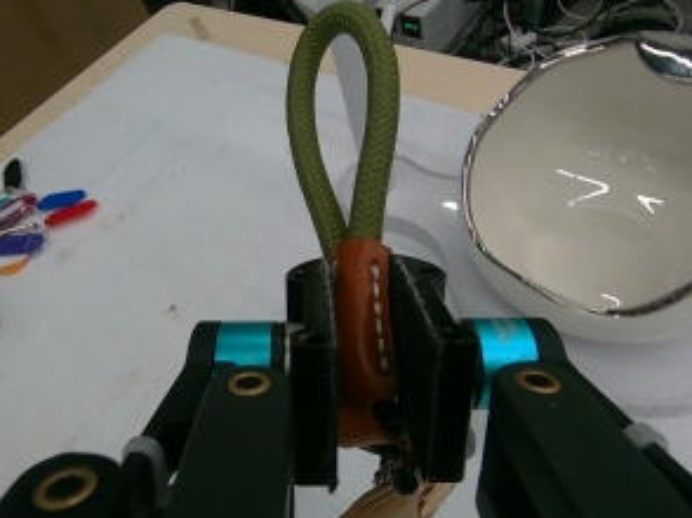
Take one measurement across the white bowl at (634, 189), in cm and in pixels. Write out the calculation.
Physical size ~ 12.7 cm
Opposite edges: (634, 34), (634, 340)
Apparent size = 340 - 34 = 306 px
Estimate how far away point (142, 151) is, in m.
0.46
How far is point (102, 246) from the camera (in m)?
0.40
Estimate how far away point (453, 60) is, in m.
0.45
